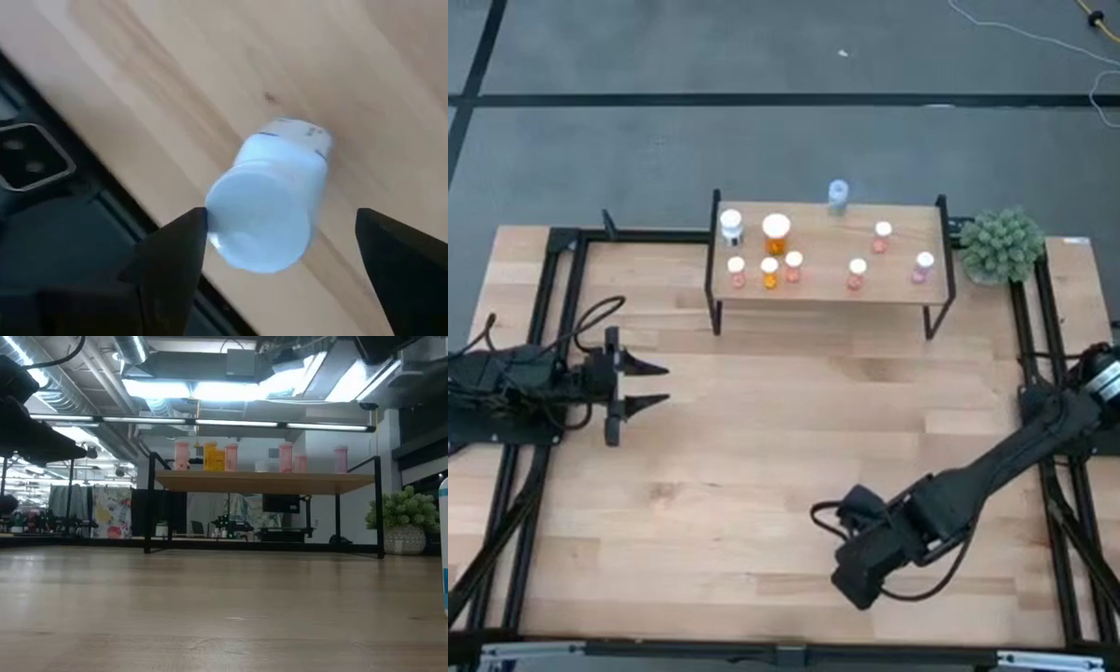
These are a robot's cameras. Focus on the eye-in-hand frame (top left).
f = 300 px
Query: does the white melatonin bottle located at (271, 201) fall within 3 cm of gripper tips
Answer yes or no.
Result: Yes.
